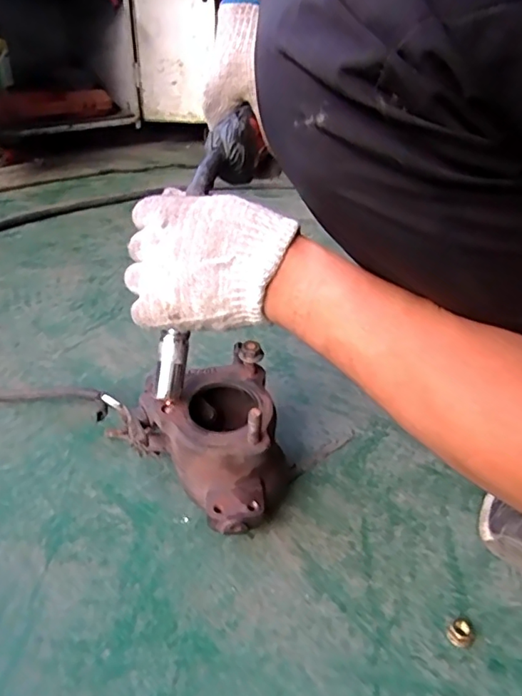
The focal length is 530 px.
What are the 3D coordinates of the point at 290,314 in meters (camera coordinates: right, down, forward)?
(0.020, -0.023, 0.360)

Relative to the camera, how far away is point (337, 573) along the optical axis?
0.396 metres

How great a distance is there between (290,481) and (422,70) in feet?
1.174

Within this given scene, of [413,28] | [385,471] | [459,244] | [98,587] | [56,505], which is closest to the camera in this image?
[413,28]

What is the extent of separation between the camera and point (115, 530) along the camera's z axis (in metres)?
0.427

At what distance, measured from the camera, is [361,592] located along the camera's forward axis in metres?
0.383

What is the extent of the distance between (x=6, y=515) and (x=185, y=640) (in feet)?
0.627

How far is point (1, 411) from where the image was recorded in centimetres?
56.1

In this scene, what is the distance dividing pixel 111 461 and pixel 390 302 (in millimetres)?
310

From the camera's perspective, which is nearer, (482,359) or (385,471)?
(482,359)

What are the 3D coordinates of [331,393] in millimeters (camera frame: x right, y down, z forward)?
(81, 52, 607)

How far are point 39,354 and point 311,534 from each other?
423 mm

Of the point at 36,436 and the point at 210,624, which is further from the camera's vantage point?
the point at 36,436

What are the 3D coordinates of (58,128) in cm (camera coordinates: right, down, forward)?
(-64.2, -69.6, 167.6)

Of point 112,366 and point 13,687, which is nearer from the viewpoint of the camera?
point 13,687

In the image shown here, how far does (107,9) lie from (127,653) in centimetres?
202.7

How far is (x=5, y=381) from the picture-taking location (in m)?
0.609

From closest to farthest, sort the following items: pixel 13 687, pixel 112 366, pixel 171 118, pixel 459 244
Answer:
pixel 459 244
pixel 13 687
pixel 112 366
pixel 171 118

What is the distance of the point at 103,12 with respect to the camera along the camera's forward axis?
1797mm

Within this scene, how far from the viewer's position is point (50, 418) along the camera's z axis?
55.3cm

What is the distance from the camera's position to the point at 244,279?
365 mm

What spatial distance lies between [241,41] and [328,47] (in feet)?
0.915

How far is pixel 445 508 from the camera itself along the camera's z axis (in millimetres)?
455
